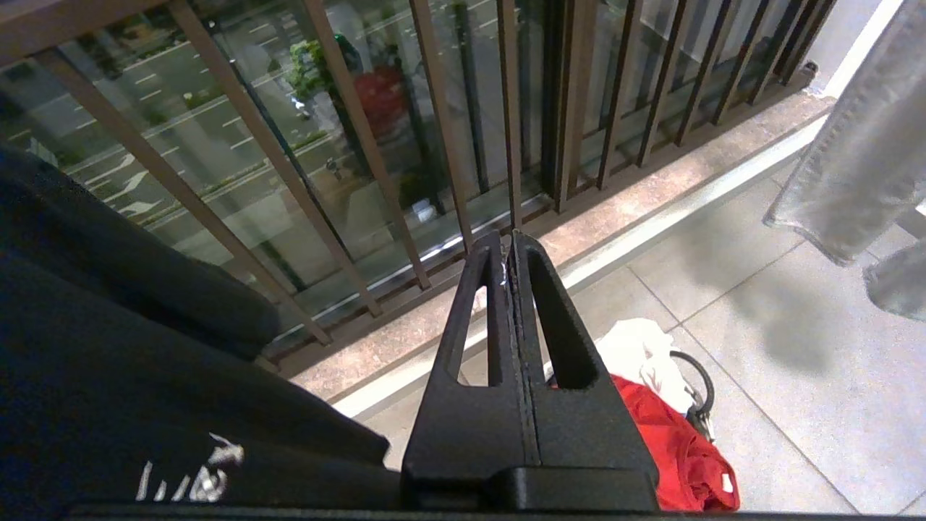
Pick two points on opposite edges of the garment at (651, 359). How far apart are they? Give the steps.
Real size ≈ 11.1 cm
Edges: (638, 383), (667, 334)
Size in the image = √((667 - 638)² + (383 - 334)²) = 57 px
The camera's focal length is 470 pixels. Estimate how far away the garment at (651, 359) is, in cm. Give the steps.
Depth = focal length × real size / size in the image = 470 × 11.1 / 57 = 91.5 cm
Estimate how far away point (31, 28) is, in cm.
42.6
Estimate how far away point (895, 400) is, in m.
1.14
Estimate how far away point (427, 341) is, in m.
1.10
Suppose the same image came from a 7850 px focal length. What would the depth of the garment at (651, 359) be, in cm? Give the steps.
Depth = focal length × real size / size in the image = 7850 × 11.1 / 57 = 1528.7 cm
